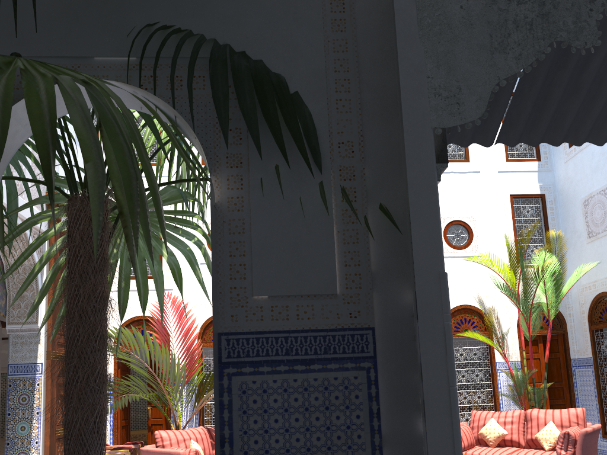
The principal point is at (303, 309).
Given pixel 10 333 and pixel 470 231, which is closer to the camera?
pixel 10 333

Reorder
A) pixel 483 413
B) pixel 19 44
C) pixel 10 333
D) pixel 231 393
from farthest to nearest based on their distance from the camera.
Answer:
pixel 483 413 > pixel 10 333 > pixel 19 44 > pixel 231 393

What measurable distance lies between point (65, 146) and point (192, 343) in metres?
3.50

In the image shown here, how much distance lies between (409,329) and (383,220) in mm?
353

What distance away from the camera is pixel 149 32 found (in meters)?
1.66

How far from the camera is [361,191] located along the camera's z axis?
164 cm

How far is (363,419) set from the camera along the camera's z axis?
60.5 inches

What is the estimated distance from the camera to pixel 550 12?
4.77 feet

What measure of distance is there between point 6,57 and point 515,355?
618cm

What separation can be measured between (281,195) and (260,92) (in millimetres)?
314

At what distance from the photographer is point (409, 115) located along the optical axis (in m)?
1.38

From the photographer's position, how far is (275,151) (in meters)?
1.63

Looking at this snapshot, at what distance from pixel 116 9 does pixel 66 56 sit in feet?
0.74

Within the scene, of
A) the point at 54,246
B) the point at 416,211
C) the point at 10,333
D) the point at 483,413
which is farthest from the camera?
the point at 483,413

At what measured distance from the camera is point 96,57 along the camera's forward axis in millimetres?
1641

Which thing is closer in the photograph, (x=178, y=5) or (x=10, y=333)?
(x=178, y=5)

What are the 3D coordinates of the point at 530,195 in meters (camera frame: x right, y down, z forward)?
(2.92, -1.47, 6.69)

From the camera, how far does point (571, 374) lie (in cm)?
638

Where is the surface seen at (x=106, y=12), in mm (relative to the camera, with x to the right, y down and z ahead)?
(-628, -950, 1659)

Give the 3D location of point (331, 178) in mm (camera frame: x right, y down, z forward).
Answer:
(89, -415, 1639)

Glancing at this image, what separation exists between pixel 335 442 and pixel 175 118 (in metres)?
1.06

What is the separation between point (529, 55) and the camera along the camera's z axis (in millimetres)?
1431

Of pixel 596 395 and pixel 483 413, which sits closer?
pixel 483 413
